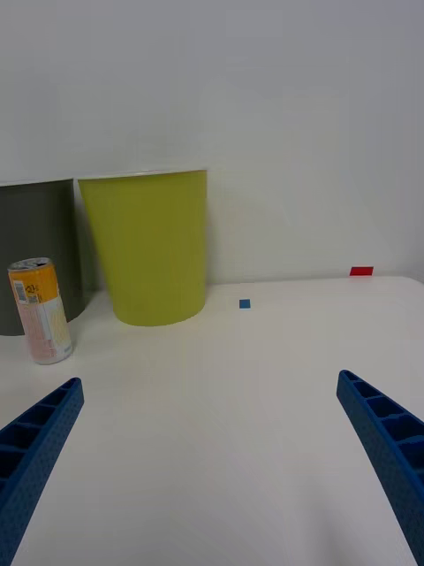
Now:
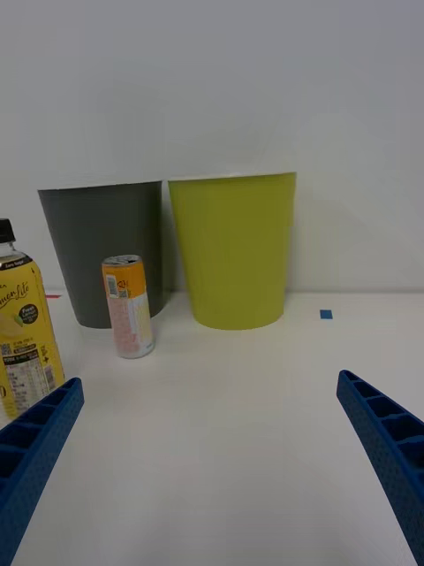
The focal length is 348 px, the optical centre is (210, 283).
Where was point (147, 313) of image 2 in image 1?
[62, 317]
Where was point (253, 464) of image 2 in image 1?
[169, 456]
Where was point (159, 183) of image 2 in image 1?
[70, 181]
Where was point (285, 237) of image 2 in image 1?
[201, 232]
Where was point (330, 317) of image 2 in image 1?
[249, 306]
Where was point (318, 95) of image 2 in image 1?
[226, 93]
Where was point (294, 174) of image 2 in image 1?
[205, 172]
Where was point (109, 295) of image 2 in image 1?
[19, 301]
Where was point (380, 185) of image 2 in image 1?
[288, 179]
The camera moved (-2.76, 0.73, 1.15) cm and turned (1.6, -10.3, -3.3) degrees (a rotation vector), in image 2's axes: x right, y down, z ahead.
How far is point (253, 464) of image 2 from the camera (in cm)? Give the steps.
Match in image 1: (169, 456)
Lens distortion: small
Corrected for the turn = (169, 456) rotated by (-1.6, 10.3, 3.3) degrees = (221, 466)
Shift in x = 221 - 253 = -32 px
Pixels from centre = 221 - 210 = 11 px
Depth = (focal length · move right - pixels from centre · move ahead) / shift = (348 · (-2.76) - 11 · 1.15) / (-32) = (-960.48 - 12.65) / (-32) = -973.13 / (-32) = 30.4 cm
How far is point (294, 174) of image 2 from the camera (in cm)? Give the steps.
Match in image 1: (205, 172)
Lens distortion: small
Corrected for the turn = (205, 172) rotated by (-1.6, 10.3, 3.3) degrees = (274, 183)
Shift in x = 274 - 294 = -20 px
Pixels from centre = 274 - 210 = 64 px
Depth = (focal length · move right - pixels from centre · move ahead) / shift = (348 · (-2.76) - 64 · 1.15) / (-20) = (-960.48 - 73.6) / (-20) = -1034.08 / (-20) = 51.7 cm
